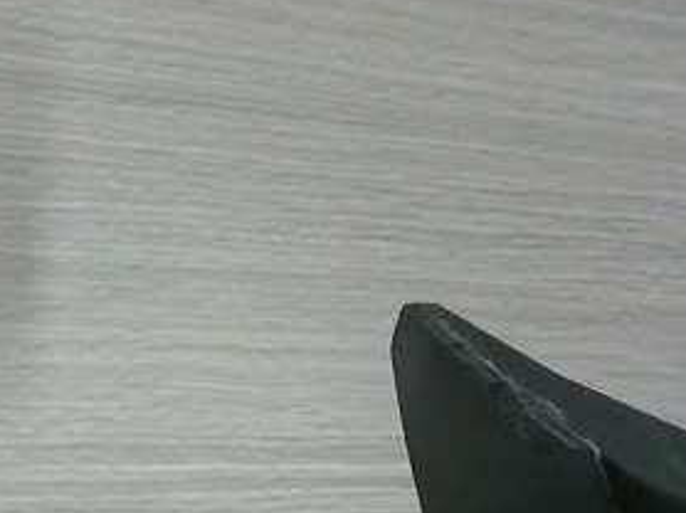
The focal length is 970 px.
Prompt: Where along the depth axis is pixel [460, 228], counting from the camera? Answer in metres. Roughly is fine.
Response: Pixel [460, 228] sits about 0.41 m away.

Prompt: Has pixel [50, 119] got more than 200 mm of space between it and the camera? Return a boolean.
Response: True

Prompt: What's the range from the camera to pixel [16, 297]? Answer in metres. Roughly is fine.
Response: It's 0.32 m away.

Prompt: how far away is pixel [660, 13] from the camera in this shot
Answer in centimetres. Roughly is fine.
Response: Roughly 45 cm.

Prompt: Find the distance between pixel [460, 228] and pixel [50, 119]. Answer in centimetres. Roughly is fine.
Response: Around 17 cm.

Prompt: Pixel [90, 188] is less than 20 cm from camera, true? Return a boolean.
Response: False

